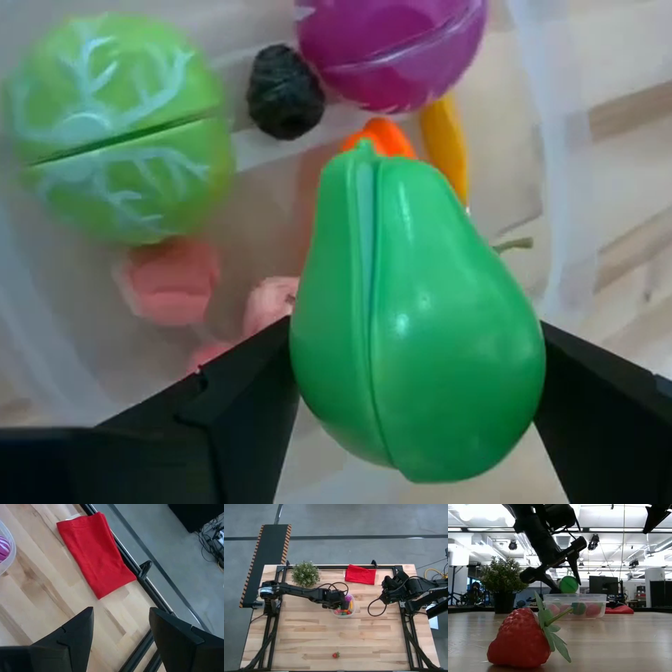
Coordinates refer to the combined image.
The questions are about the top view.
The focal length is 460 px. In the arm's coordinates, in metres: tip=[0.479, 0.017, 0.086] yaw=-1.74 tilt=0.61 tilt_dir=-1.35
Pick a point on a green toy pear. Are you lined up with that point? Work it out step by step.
Green toy pear: pixel (408, 317)
Spot straight below the gripper: (293, 287)
Error right in the image: about -0.021 m, ignoring height (the point only appears right of the landing spot because of the viewpoint)
Error up in the image: about 0.014 m, ignoring height (the point only appears below the landing spot because of the viewpoint)
Image right, in the arm's axes = (cos(yaw), sin(yaw)) = (cos(-1.74), sin(-1.74)) = (-0.168, -0.986)
Image up, in the arm's axes = (-sin(yaw), cos(yaw)) = (0.986, -0.168)
Move = error right * image right + error up * image up = -0.021 * (-0.168, -0.986) + 0.014 * (0.986, -0.168) = (0.017, 0.018) m
New position = tip + move = (0.479, 0.017) + (0.017, 0.018) = (0.496, 0.035) m
Distance to move = sqrt(0.017^2 + 0.018^2) = 0.025 m
Lined up (within 0.02 m)? 0.025 >= 0.02, so no
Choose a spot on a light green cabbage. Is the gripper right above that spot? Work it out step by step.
Light green cabbage: pixel (120, 126)
Spot straight below the gripper: (293, 287)
Error right in the image: about -0.058 m
Error up in the image: about 0.049 m
Image right, in the arm's axes = (cos(yaw), sin(yaw)) = (cos(-1.74), sin(-1.74)) = (-0.168, -0.986)
Image up, in the arm's axes = (-sin(yaw), cos(yaw)) = (0.986, -0.168)
Move = error right * image right + error up * image up = -0.058 * (-0.168, -0.986) + 0.049 * (0.986, -0.168) = (0.058, 0.049) m
New position = tip + move = (0.479, 0.017) + (0.058, 0.049) = (0.537, 0.066) m
Distance to move = sqrt(0.058^2 + 0.049^2) = 0.076 m
Lined up (within 0.02 m)? 0.076 >= 0.02, so no
